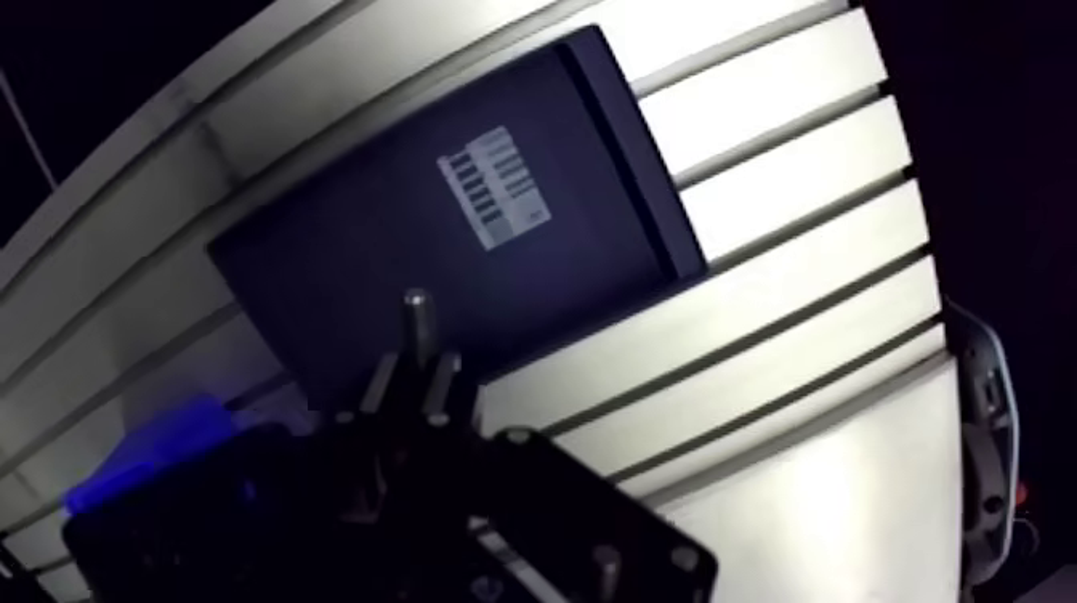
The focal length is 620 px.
How wide must the gripper open to fit around the white printed label? Answer in centimetres. Tell me briefly.
For the white printed label, the width is 3.6cm.

What would a ruler say the white printed label is, lengthwise? Answer in centimetres. Tell me briefly.
Taking its longest dimension, the white printed label measures about 5.1cm.

